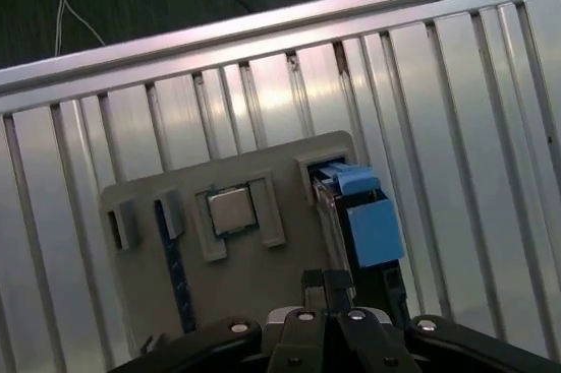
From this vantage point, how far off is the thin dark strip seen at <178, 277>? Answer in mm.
~306 mm
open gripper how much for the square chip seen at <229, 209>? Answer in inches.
~1.3 in
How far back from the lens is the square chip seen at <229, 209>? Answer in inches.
~12.4 in
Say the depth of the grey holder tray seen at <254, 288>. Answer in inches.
~12.6 in
